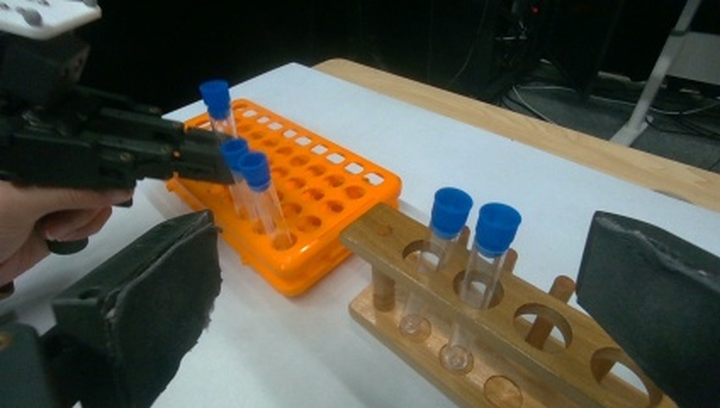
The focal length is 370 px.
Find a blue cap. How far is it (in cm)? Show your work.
Location: (454, 201)
Edges: (439, 237), (457, 189)
Size in the image = √((457 - 439)² + (237 - 189)²) = 51 px
Actual size ≈ 2.2 cm
Distance = focal length × actual size / size in the image = 370 × 2.2 / 51 = 16.0 cm
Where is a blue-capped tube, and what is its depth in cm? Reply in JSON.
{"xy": [498, 218], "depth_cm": 14.7}
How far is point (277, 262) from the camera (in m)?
0.24
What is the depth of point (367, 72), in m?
0.63
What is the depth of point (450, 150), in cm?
40.2
